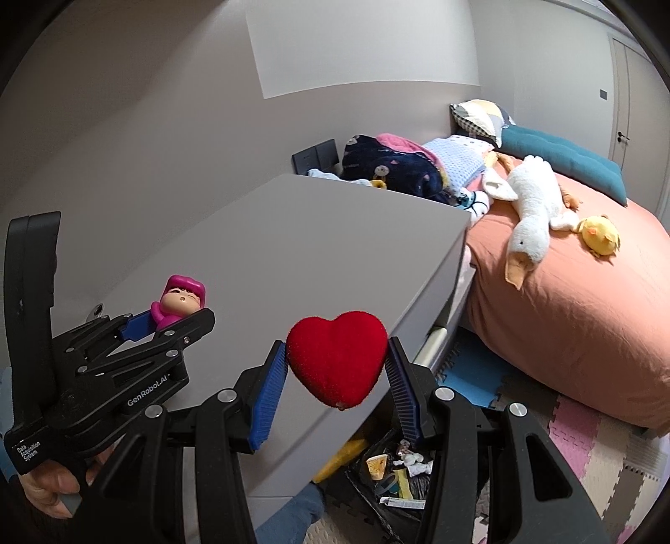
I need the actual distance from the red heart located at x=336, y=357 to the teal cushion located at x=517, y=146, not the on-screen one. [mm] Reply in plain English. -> The red heart located at x=336, y=357 and the teal cushion located at x=517, y=146 sit about 1944 millimeters from each other.
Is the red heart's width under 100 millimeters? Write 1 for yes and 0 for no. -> 1
